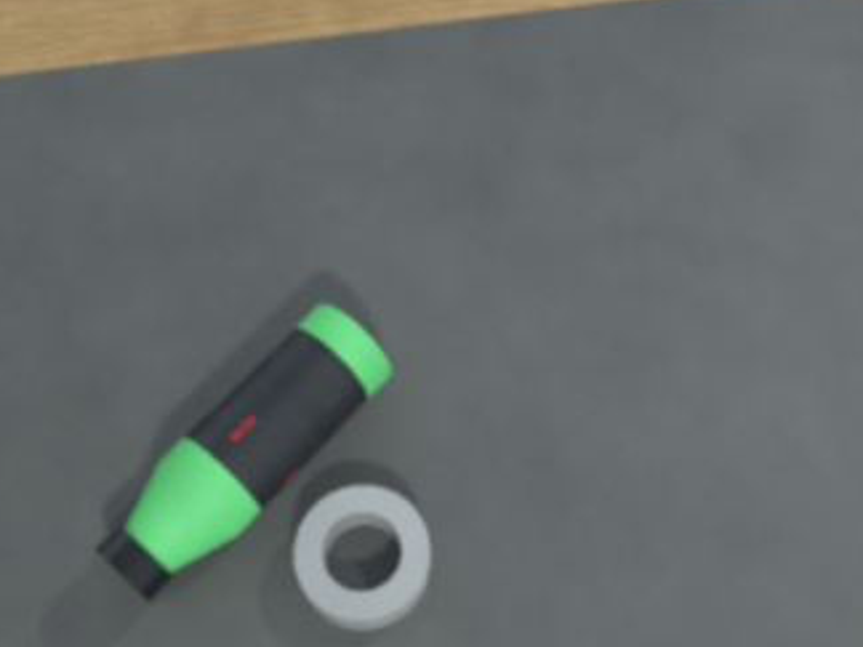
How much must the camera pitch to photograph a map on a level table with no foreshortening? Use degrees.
26 degrees.

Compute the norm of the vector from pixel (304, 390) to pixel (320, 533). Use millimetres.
58 mm.

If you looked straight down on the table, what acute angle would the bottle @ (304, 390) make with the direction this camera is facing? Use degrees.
40 degrees.

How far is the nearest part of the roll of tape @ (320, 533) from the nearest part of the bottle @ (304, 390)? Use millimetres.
15 mm.

